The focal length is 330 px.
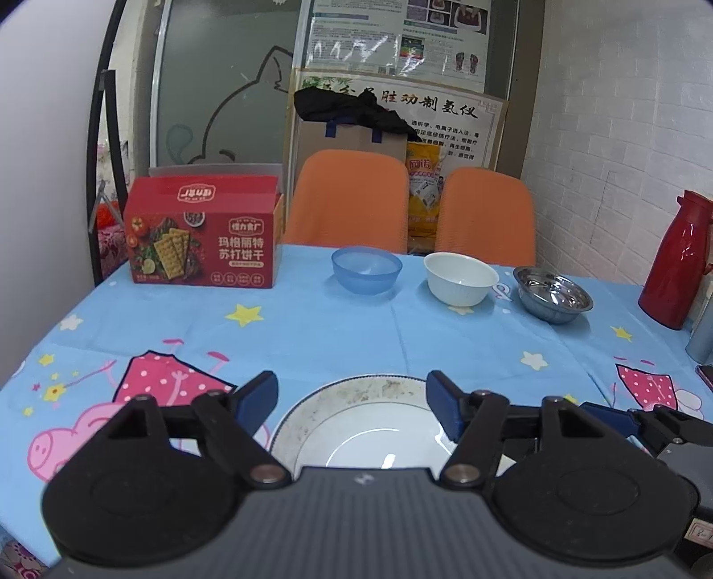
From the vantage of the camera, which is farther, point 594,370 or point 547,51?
point 547,51

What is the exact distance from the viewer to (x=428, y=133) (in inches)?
52.45

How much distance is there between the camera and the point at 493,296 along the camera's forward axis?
0.52 m

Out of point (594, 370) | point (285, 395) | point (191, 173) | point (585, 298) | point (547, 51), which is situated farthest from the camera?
point (547, 51)

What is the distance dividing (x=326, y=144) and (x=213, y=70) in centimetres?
74.0

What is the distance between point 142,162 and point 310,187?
3.712 ft

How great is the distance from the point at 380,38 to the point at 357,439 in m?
1.50

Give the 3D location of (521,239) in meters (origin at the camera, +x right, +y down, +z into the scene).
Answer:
(0.533, -0.195, 1.058)

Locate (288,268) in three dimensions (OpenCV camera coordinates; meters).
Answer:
(-0.127, -0.043, 0.518)

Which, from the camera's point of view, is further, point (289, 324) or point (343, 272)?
point (343, 272)

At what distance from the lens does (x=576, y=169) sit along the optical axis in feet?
3.21

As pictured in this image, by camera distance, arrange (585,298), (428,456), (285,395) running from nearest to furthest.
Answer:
(428,456) → (285,395) → (585,298)

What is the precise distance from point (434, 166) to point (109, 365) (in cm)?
138.2

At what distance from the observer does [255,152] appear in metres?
1.38

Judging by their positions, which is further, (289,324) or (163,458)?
(289,324)

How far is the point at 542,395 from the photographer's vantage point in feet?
1.05

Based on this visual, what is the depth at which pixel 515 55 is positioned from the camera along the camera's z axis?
3.665ft

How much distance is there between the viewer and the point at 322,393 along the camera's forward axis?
0.25 metres

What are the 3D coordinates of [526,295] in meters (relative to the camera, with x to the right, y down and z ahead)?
(0.241, -0.001, 0.465)

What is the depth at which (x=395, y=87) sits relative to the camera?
4.037 ft

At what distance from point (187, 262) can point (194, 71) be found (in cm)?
138.2

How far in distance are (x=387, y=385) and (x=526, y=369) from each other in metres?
0.20

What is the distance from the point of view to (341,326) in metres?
0.40
